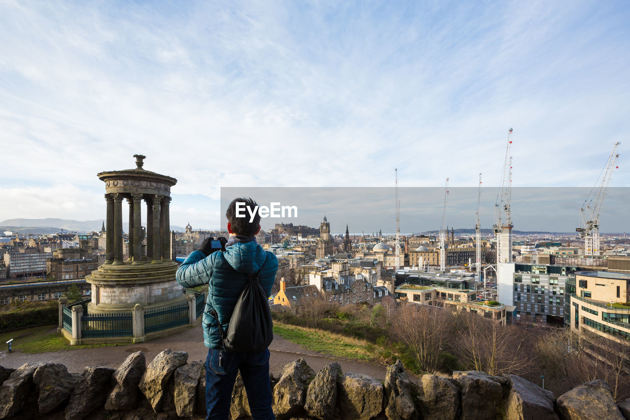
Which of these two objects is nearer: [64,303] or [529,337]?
[64,303]

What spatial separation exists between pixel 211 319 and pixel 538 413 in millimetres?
3878

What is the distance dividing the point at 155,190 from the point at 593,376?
2673cm

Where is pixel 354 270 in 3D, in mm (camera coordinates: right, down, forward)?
(8612, 13158, 66875)

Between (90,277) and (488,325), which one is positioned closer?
(90,277)

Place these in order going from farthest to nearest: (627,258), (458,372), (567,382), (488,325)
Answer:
1. (627,258)
2. (488,325)
3. (567,382)
4. (458,372)

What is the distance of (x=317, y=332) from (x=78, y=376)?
9904mm

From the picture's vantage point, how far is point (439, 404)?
3938mm

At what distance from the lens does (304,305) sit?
29.6m

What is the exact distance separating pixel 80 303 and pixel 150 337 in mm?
5546

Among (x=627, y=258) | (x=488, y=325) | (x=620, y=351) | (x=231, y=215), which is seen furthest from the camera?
(x=627, y=258)

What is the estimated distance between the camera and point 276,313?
1759 cm

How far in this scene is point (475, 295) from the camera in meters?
53.0

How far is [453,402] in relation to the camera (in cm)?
387

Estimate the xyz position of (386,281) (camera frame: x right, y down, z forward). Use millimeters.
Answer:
(14403, 14553, 62312)

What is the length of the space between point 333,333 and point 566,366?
66.0 feet

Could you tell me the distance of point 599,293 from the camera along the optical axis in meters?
34.0

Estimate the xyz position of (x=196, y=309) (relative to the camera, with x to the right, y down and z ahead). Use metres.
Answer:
(-5.71, 4.79, 14.84)

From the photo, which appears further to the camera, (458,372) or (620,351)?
(620,351)

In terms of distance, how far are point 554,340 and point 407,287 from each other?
1121 inches

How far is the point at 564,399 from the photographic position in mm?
3656

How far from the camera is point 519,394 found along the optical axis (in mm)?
3715

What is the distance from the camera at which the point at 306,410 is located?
415cm
